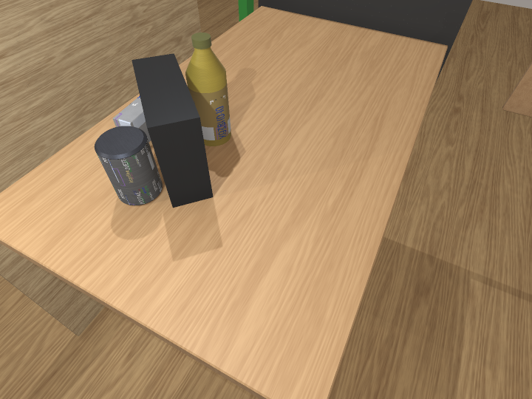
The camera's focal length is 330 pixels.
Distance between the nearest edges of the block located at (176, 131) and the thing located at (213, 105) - 0.9 centimetres
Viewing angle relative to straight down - 40 deg
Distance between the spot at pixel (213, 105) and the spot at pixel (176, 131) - 15.8 centimetres
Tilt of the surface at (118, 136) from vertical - 90 deg
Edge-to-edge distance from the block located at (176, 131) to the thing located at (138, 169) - 0.7 centimetres
